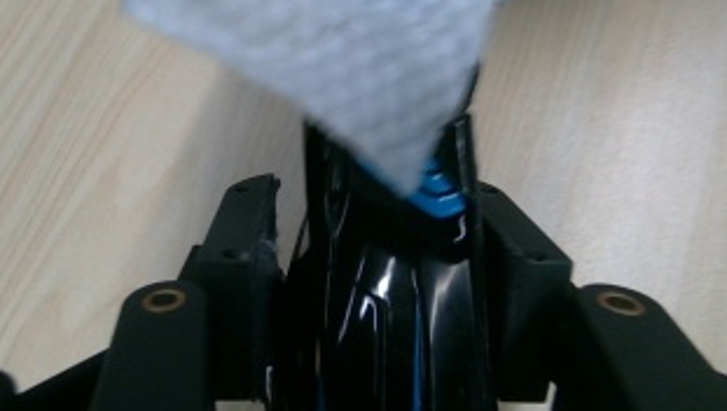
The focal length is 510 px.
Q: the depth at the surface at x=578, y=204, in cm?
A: The camera is 13.2 cm from the surface at x=578, y=204.
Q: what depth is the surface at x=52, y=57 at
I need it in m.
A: I'd estimate 0.154 m.
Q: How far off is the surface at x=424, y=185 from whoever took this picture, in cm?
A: Its depth is about 7.7 cm.
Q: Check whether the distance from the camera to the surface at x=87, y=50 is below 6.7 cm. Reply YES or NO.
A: NO.
